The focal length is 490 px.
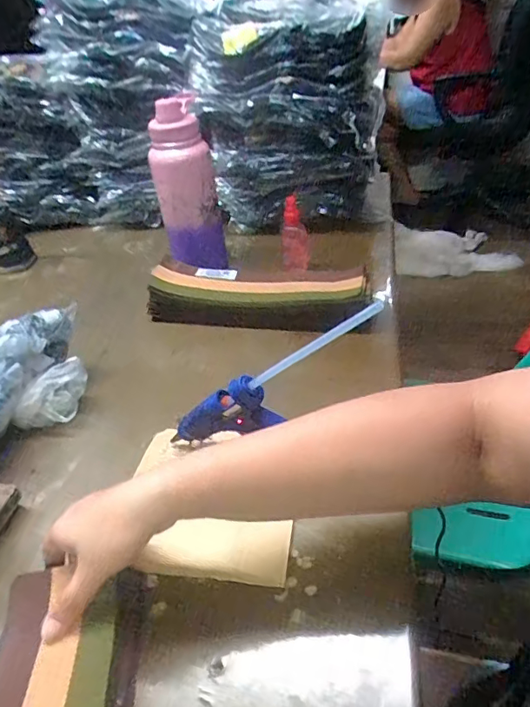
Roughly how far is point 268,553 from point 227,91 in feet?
2.299

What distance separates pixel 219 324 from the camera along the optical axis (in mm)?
703

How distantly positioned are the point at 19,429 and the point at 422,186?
8.444 ft

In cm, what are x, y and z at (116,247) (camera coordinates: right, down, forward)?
(-32.3, -23.0, 107.7)

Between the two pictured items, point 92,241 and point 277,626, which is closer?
point 277,626

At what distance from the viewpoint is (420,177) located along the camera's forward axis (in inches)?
101.95

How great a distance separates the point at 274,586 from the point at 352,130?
25.60 inches

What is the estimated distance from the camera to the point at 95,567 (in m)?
0.329

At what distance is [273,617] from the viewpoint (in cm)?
36.7

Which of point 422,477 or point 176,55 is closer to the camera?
point 422,477

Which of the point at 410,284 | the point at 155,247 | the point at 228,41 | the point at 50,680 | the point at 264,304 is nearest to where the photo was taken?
the point at 50,680

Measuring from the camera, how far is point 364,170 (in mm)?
827

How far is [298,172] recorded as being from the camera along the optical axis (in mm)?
826

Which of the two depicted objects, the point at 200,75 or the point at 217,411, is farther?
the point at 200,75

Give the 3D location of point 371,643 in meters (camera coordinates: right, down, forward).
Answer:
(0.074, 0.202, 0.345)

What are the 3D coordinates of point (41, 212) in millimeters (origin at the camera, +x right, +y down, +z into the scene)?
(-486, -307, 1073)

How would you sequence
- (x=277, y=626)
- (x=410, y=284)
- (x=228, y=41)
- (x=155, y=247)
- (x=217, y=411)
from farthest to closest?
(x=410, y=284)
(x=155, y=247)
(x=228, y=41)
(x=217, y=411)
(x=277, y=626)

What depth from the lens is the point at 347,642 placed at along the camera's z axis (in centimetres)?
34.7

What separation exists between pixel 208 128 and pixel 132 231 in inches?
11.85

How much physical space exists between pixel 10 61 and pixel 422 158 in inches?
79.59

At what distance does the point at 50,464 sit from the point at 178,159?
1.483 feet

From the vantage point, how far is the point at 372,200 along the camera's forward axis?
2.951ft

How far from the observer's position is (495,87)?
2.047m
